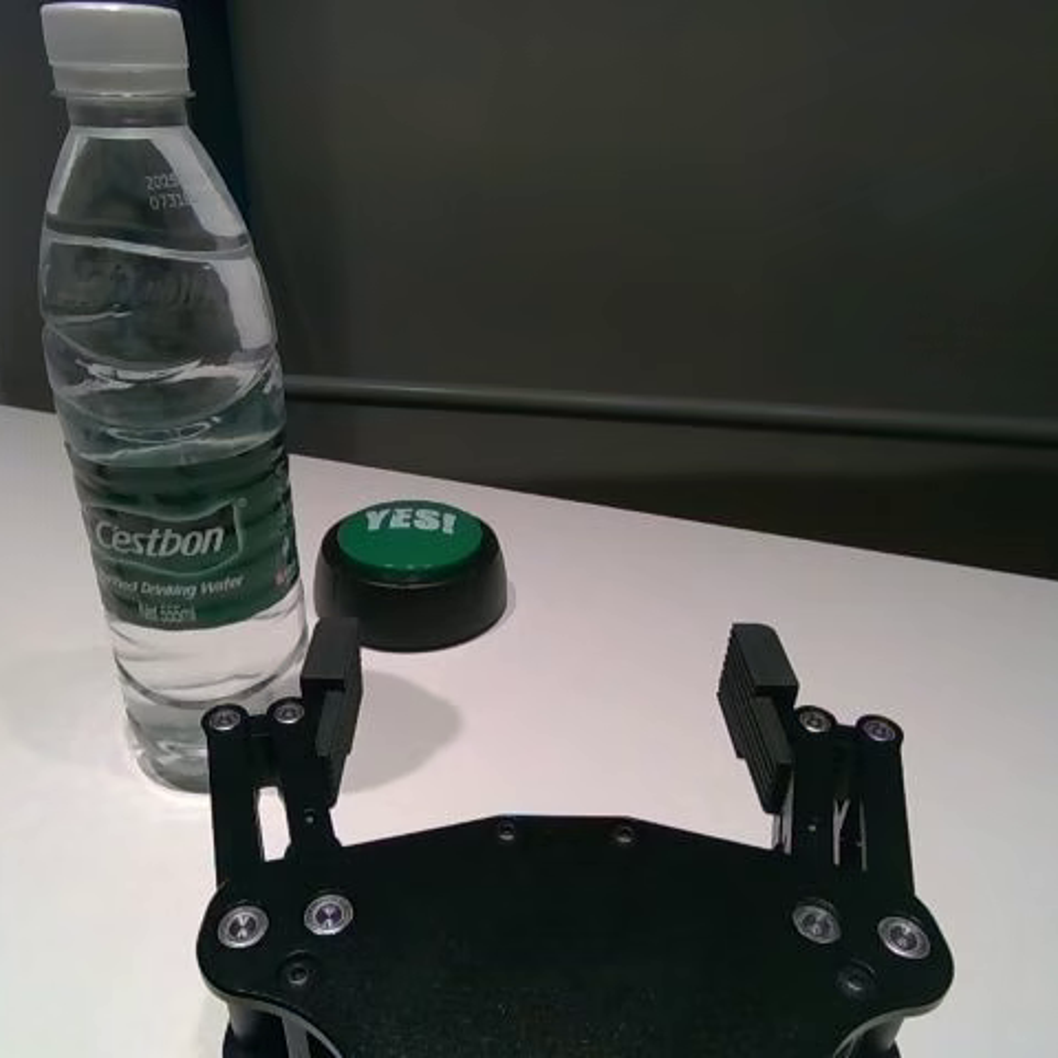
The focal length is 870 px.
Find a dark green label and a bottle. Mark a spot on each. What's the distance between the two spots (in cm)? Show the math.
Dark green label: at (188, 541), depth ≈ 24.5 cm
Bottle: at (155, 303), depth ≈ 21.6 cm
Difference in the image plane ≈ 5.9 cm
Depth difference = 24.5 − 21.6 = 2.9 cm
Distance = √(difference in the image plane² + depth difference²) = √(5.9² + 2.9²) = 6.6 cm
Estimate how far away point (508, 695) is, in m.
0.34
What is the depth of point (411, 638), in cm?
36.4
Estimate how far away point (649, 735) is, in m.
0.32
